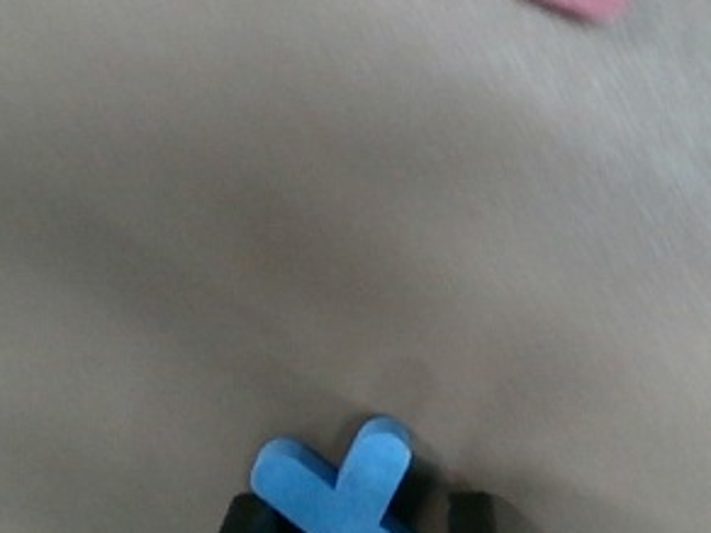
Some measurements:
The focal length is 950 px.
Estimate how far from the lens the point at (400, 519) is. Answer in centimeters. 15.8 cm, roughly.
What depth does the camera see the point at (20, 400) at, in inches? Maybe 6.3 in.
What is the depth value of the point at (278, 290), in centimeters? That's 15.4 cm.
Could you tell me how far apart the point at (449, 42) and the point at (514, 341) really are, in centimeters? That's roughly 4.9 cm.
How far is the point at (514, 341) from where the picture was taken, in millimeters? That's 152 mm.
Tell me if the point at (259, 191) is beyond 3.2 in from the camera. yes
